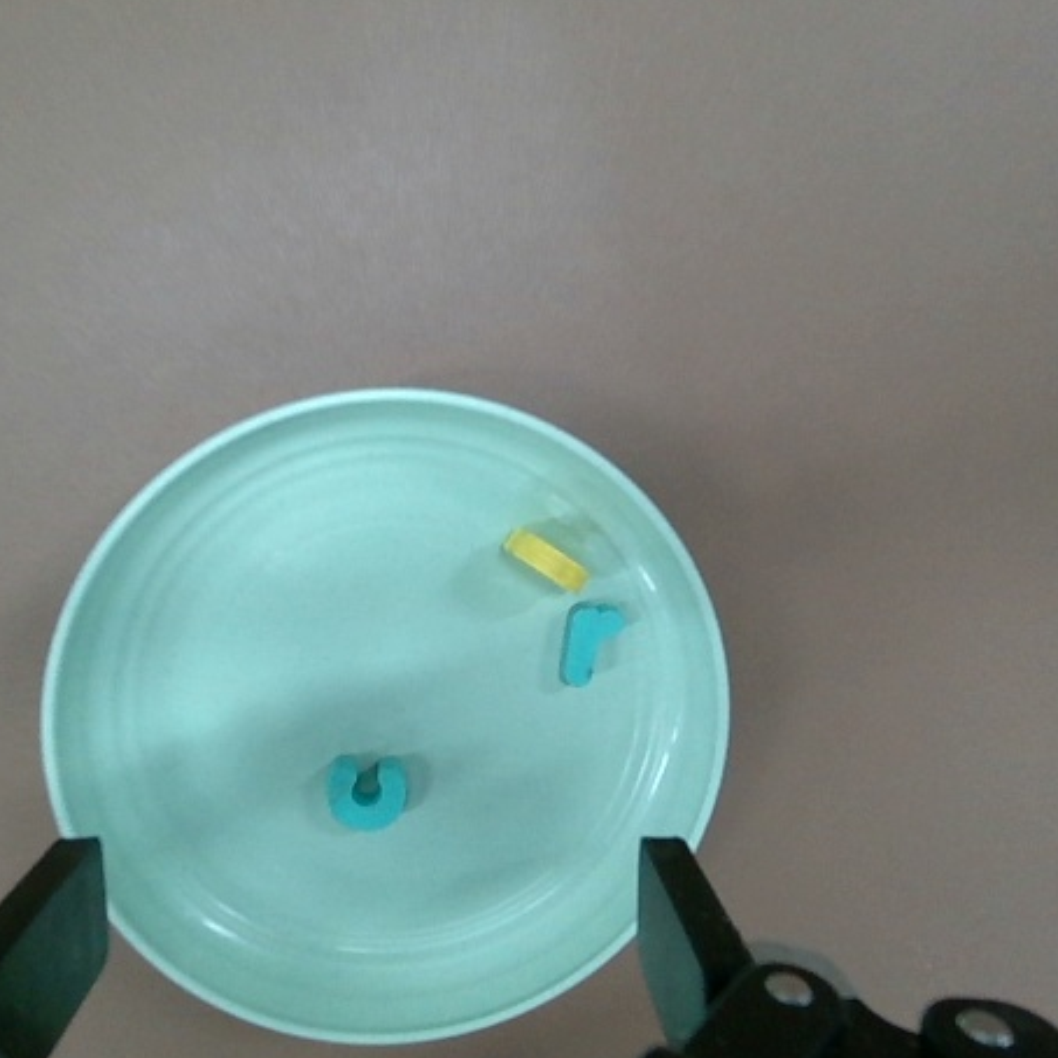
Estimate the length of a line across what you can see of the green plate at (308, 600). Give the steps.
Real size ≈ 19.8 cm
Opposite edges: (230, 428), (544, 998)
Apparent size = √((544 - 230)² + (998 - 428)²) = 651 px
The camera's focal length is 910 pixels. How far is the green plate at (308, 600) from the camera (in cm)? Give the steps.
Distance = focal length · real size / apparent size = 910 · 19.8 / 651 = 27.7 cm
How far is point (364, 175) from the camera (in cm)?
26.3
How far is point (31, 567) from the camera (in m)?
0.269
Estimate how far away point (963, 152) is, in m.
0.278
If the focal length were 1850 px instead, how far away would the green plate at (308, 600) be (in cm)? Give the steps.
Distance = focal length · real size / apparent size = 1850 · 19.8 / 651 = 56.3 cm
